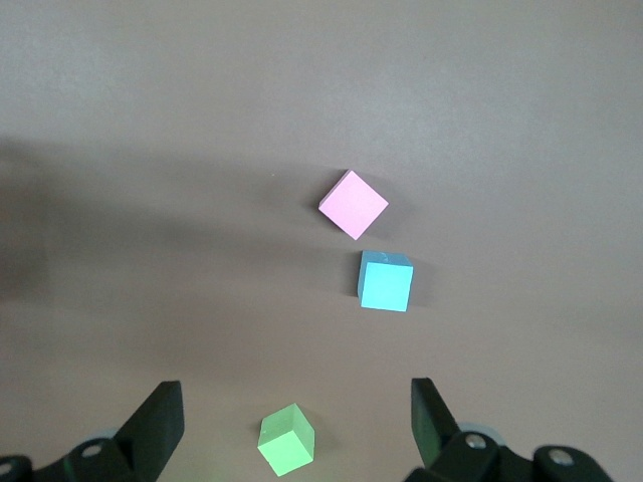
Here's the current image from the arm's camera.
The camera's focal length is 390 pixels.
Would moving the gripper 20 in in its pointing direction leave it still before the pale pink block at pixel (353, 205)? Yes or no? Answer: no
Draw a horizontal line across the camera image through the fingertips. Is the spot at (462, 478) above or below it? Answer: below
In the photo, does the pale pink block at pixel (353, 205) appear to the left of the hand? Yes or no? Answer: no
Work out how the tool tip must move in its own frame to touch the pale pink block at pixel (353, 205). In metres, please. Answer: right 0.048, up 0.069 and forward 0.305
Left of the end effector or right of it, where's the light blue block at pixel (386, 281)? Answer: right
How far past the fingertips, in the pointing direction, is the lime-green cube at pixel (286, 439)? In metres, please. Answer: 0.355
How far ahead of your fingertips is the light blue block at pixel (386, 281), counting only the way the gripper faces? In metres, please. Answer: 0.320
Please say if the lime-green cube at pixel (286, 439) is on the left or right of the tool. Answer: left
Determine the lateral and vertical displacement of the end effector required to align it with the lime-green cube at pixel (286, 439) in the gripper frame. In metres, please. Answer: left 0.038 and down 0.261
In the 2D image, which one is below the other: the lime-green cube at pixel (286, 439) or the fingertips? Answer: the lime-green cube at pixel (286, 439)
